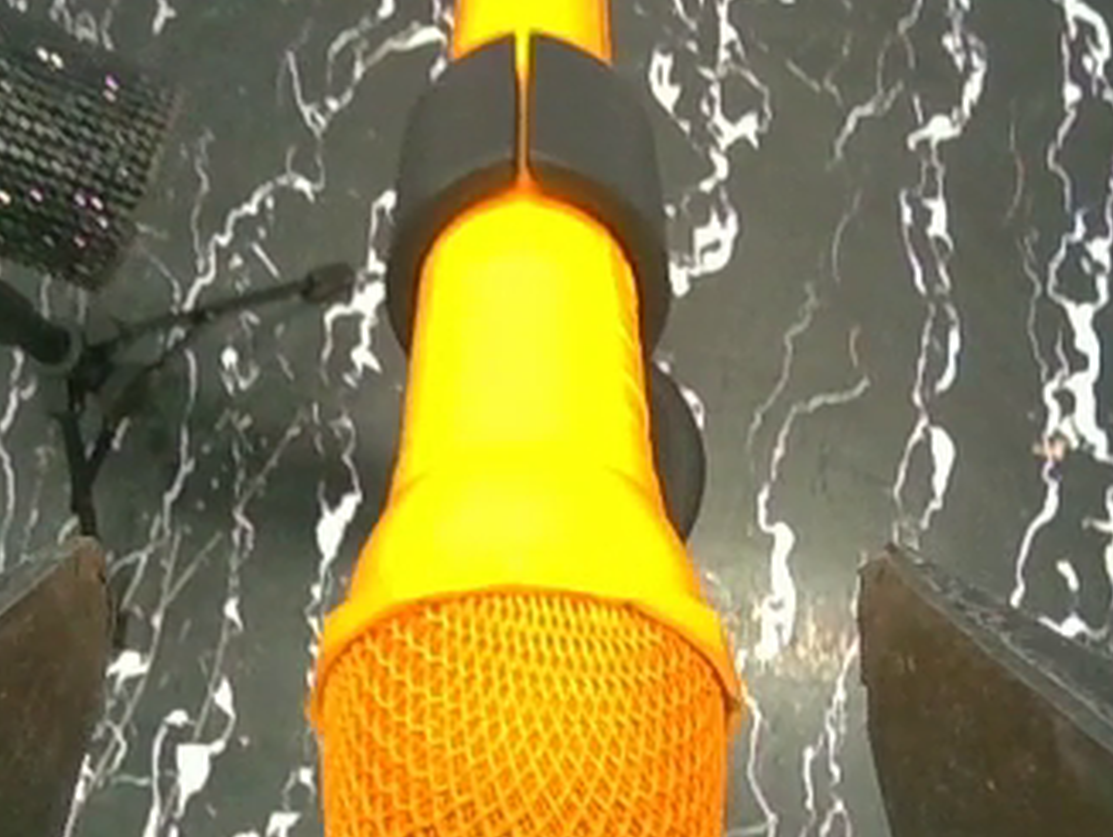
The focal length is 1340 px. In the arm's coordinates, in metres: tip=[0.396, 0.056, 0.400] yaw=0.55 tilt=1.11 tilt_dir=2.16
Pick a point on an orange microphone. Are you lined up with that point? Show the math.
Orange microphone: at (524, 678)
Spot straight below the gripper: (476, 577)
Error right in the image ≈ 0.006 m
Error up in the image ≈ -0.012 m
Image right, in the arm's axes = (cos(yaw), sin(yaw)) = (cos(0.55), sin(0.55)) = (0.853, 0.523)
Image up, in the arm's axes = (-sin(yaw), cos(yaw)) = (-0.523, 0.853)
Move = error right · image right + error up · image up = 0.006 · (0.853, 0.523) + (-0.012) · (-0.523, 0.853) = (0.011, -0.007) m
New position = tip + move = (0.396, 0.056) + (0.011, -0.007) = (0.407, 0.049) m
Distance to move = √(0.011² + (-0.007)²) = 0.013 m
Lined up (within 0.02 m)? 0.013 < 0.02, so yes
